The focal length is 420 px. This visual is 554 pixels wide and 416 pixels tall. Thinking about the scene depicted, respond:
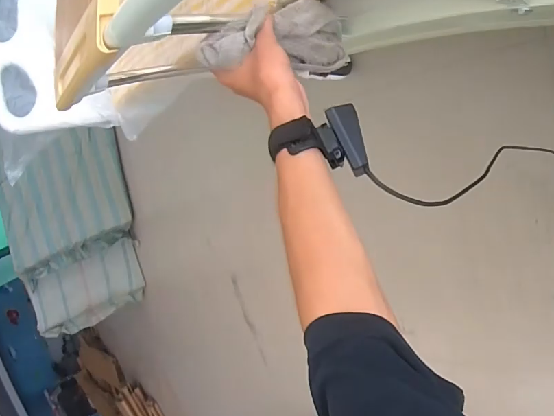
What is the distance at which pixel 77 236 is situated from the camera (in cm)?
267.5

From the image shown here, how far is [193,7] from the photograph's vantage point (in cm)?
61.7

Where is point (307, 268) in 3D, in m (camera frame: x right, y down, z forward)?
(0.022, 0.045, 0.313)

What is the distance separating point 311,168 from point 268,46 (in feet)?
0.48

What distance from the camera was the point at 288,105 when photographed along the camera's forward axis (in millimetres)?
398

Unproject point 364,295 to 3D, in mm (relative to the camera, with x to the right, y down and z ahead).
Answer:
(64, 64, 301)

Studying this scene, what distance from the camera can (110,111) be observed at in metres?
1.05

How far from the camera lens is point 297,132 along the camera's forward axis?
37.4 centimetres

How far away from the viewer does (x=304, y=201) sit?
0.34 meters

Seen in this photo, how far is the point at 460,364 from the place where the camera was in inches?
40.83

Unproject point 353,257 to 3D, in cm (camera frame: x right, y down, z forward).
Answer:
(5.9, 3.8, 32.0)

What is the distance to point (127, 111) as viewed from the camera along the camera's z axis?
98.4 centimetres

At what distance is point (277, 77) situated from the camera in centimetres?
40.7
